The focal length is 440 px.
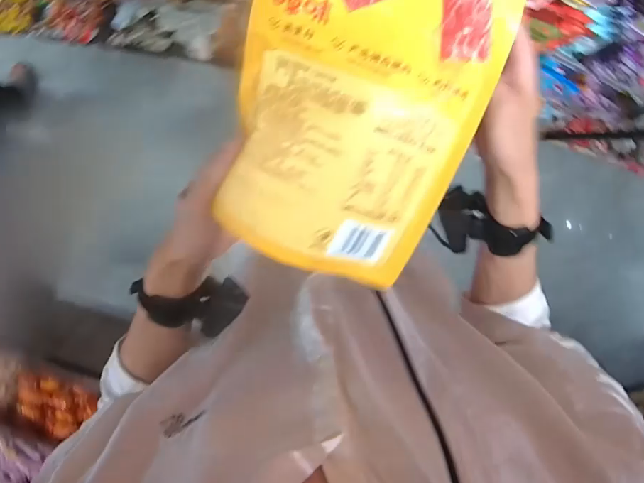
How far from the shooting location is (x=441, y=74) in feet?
0.81

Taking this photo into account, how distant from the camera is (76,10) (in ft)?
3.86

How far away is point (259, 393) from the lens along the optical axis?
31.1cm

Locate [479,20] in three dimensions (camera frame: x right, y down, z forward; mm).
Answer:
(102, -126, 230)

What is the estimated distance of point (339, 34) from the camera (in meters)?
0.23

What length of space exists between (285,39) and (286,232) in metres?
0.12

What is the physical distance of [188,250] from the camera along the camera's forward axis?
0.34 metres

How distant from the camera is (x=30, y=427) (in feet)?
3.03

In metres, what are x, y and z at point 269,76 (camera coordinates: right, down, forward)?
(-0.032, -0.104, 0.261)

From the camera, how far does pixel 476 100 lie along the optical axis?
0.26 m

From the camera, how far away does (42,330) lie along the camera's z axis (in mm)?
1227

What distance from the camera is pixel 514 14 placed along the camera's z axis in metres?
0.23

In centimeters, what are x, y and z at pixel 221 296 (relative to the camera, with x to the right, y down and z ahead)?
(-8.9, 5.1, 39.1)
